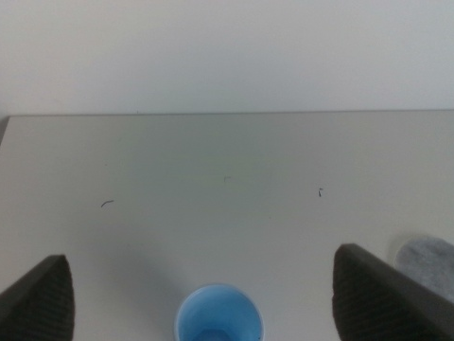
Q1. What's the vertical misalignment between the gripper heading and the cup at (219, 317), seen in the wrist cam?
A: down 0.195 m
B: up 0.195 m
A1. A: down 0.195 m

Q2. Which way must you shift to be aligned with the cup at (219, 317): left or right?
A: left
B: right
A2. B: right

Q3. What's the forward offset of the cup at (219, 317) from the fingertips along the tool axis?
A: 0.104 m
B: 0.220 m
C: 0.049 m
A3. B: 0.220 m

